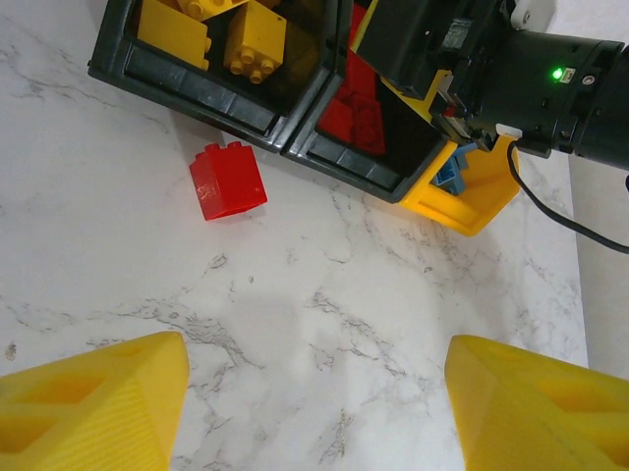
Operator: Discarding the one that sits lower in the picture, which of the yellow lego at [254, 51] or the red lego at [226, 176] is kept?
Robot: the yellow lego
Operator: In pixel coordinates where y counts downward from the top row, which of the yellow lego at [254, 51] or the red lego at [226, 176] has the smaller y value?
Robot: the yellow lego
